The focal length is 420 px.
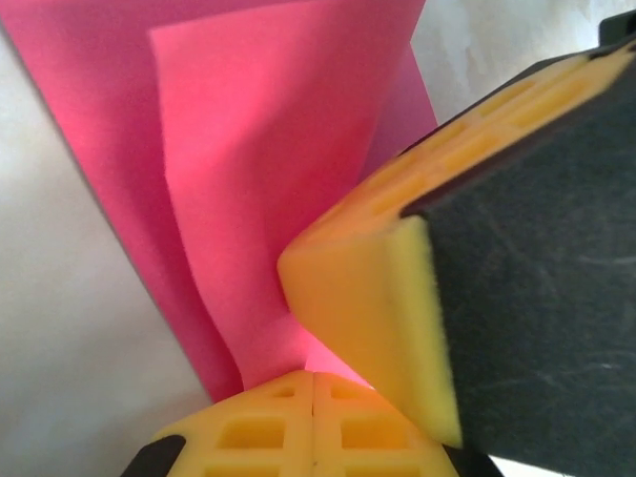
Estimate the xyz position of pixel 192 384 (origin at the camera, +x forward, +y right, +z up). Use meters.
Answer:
(0.081, -0.025, -0.029)

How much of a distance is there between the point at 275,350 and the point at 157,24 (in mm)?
70

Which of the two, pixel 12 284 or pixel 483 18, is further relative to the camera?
pixel 483 18

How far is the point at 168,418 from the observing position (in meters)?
0.078

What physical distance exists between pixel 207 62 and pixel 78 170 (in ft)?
0.108

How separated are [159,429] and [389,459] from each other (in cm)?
4.4

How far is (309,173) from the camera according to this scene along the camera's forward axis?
0.099 m

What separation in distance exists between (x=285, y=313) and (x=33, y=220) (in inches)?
2.04

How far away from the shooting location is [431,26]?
0.126m

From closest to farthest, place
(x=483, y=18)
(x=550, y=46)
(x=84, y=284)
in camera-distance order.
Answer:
1. (x=84, y=284)
2. (x=483, y=18)
3. (x=550, y=46)

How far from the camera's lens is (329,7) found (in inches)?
3.97

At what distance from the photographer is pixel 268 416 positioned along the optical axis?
70mm

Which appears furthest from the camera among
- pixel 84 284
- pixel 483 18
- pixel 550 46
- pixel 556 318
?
pixel 550 46

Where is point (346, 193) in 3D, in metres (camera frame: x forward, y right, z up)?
(0.105, 0.007, 0.011)

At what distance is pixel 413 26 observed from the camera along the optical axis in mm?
121

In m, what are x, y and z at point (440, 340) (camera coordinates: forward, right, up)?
(0.053, 0.016, -0.013)

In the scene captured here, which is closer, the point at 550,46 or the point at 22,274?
the point at 22,274

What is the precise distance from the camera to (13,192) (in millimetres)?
63

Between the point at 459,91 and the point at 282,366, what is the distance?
0.334 feet

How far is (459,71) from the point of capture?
5.29 inches

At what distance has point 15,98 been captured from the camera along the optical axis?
64mm

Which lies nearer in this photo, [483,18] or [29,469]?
[29,469]
